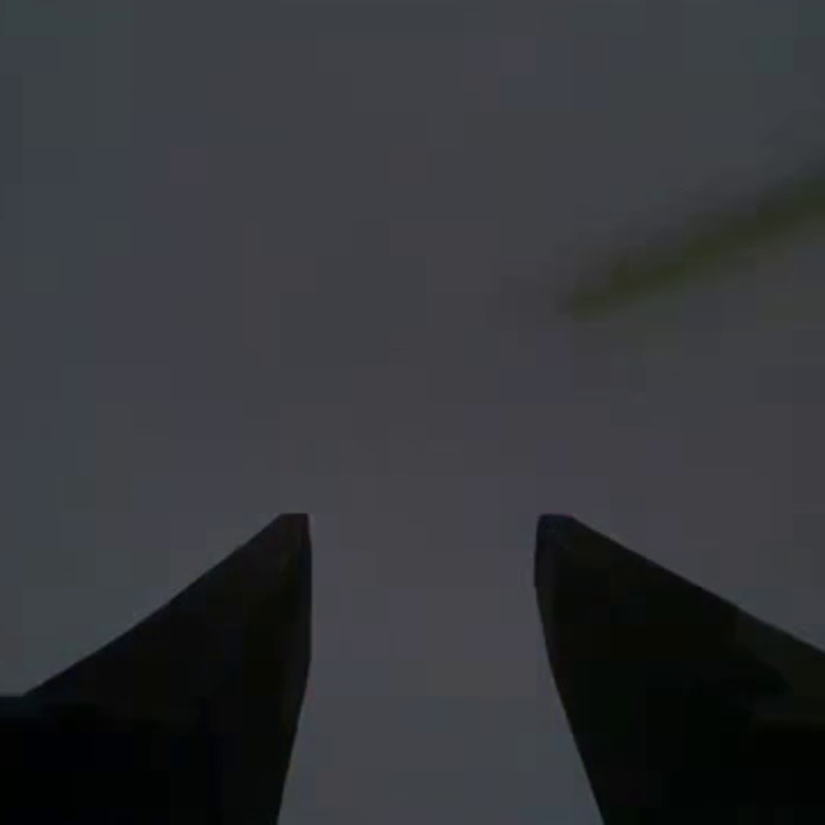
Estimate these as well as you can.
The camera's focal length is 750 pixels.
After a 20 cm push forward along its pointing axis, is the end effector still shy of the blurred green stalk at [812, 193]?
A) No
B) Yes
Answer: A
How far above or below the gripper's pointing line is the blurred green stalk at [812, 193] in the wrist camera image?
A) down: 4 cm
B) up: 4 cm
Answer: B
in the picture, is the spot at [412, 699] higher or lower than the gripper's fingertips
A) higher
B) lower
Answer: B
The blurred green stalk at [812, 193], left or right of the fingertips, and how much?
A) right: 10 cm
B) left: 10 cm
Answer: A
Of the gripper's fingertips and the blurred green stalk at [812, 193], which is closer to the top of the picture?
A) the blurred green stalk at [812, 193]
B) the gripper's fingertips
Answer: A
